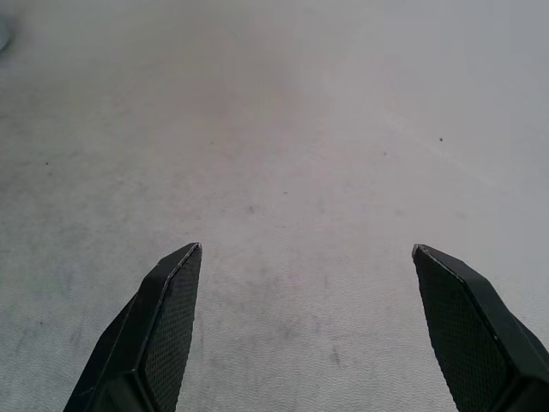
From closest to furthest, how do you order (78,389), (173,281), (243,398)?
(78,389) < (173,281) < (243,398)

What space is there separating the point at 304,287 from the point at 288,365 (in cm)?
3.6

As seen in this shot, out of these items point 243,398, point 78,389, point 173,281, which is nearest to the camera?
point 78,389

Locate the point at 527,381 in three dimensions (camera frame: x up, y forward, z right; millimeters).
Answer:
(-32, 60, 47)

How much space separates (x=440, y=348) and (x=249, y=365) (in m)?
0.08

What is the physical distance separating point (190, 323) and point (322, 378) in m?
0.07

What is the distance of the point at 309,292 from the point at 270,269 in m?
0.02

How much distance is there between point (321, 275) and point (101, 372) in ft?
0.39

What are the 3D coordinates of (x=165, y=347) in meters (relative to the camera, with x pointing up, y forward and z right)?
(-0.031, 0.073, -0.023)

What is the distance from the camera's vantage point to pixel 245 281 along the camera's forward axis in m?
0.16

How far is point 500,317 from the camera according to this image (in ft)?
0.23

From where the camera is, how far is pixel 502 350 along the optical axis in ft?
0.21

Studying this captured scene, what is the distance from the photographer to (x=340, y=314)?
15.5 cm

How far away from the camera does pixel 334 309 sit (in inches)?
6.17

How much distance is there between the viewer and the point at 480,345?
0.07 metres

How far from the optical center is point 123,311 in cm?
7.3

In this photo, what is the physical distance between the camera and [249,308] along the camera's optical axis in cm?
15.4

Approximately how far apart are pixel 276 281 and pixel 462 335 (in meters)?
0.10

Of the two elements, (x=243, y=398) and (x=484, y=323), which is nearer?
(x=484, y=323)

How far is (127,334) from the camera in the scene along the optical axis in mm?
68

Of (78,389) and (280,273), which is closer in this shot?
(78,389)

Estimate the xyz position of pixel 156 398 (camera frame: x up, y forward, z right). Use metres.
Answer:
(-0.039, 0.066, -0.022)
